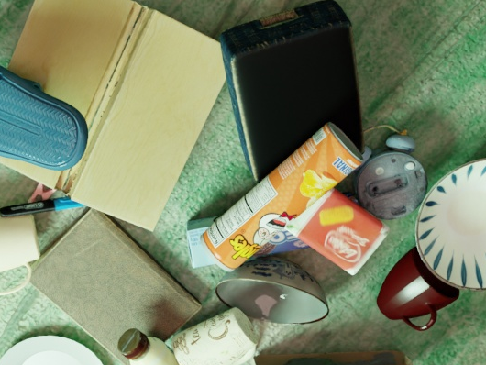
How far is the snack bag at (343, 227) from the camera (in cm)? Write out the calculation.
Opposite edges: (308, 207), (373, 253)
True size across the view ≈ 10.1 cm
Size in pixels = √((373 − 308)² + (253 − 207)²) = 80 px
Focal length ≈ 840 px
Distance from the camera = focal length × true size / size in pixels = 840 × 10.1 / 80 = 106.0 cm
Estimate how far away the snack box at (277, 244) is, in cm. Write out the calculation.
Opposite edges: (185, 232), (356, 200)
True size across the view ≈ 23.0 cm
Size in pixels = √((356 − 185)² + (232 − 200)²) = 174 px
Distance from the camera = focal length × true size / size in pixels = 840 × 23.0 / 174 = 111.0 cm
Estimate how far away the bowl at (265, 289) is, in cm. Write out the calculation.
Opposite edges: (215, 294), (324, 294)
True size across the view ≈ 14.6 cm
Size in pixels = 324 − 215 = 109 px
Distance from the camera = focal length × true size / size in pixels = 840 × 14.6 / 109 = 112.5 cm
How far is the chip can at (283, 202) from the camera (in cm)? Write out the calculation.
Opposite edges: (213, 259), (350, 141)
True size across the view ≈ 22.0 cm
Size in pixels = √((350 − 213)² + (259 − 141)²) = 181 px
Distance from the camera = focal length × true size / size in pixels = 840 × 22.0 / 181 = 102.1 cm
